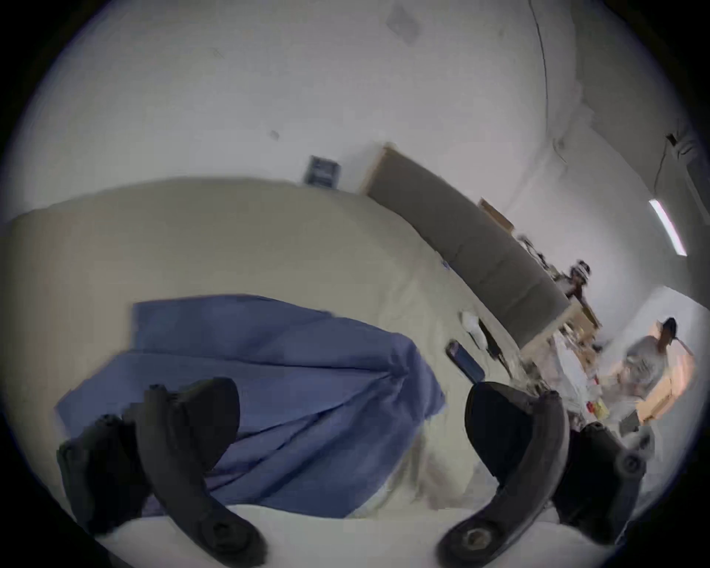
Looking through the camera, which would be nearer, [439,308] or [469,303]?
[439,308]

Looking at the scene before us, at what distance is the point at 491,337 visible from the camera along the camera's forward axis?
0.643m

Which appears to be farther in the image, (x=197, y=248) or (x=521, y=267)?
(x=521, y=267)

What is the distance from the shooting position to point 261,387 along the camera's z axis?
0.215 metres

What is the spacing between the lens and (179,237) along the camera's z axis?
14.15 inches

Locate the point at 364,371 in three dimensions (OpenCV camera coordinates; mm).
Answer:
(13, 135, 309)

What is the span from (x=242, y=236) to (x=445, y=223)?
791 mm

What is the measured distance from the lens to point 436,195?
2.800ft

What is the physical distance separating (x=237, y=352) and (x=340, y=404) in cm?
16.1

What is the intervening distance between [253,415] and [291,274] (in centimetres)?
31.7

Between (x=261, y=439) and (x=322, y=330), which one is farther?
(x=322, y=330)

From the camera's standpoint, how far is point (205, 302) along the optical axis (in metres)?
0.286

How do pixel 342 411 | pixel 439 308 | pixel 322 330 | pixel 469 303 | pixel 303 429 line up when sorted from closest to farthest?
pixel 303 429, pixel 342 411, pixel 322 330, pixel 439 308, pixel 469 303

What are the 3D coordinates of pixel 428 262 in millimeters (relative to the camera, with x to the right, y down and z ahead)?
(279, -85, 774)

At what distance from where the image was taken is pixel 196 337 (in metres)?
0.243

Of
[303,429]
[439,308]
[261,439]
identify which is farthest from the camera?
[439,308]

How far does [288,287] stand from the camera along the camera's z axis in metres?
0.421

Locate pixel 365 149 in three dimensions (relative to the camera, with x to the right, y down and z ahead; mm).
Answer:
(54, -751, 1005)

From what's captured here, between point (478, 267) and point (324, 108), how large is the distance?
955 mm

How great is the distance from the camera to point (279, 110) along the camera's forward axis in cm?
61.0

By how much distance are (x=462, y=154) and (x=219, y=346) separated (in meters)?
2.110

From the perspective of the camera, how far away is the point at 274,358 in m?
0.269

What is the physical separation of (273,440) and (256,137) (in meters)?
0.951
